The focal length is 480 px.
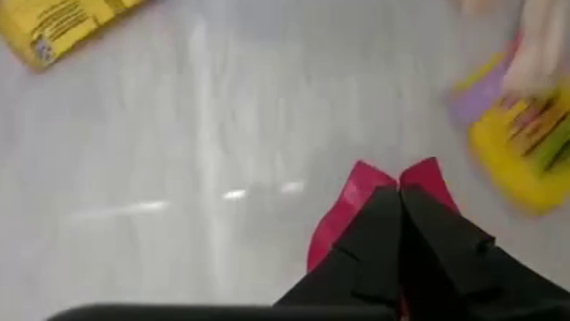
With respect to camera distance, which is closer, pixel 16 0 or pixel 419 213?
pixel 419 213

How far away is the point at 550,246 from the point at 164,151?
20.6cm

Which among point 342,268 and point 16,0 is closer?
point 342,268

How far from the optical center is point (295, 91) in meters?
0.249

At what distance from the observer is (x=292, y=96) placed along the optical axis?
249mm

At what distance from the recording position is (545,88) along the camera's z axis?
0.215 meters

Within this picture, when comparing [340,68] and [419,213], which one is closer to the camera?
[419,213]

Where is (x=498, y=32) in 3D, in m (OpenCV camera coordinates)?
(0.115, -0.068, 0.238)

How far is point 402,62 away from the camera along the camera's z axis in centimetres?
24.4

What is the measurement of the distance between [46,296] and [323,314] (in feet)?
0.848

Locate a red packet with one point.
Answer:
(353, 200)

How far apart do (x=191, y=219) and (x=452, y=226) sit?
0.189m

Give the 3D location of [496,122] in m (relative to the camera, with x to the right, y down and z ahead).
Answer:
(0.107, -0.019, 0.228)

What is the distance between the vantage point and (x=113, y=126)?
0.257m

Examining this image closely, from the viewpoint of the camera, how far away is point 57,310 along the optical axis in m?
0.257

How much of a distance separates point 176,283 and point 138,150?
7.0 centimetres

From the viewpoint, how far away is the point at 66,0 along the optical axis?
0.251 m

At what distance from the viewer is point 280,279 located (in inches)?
9.74
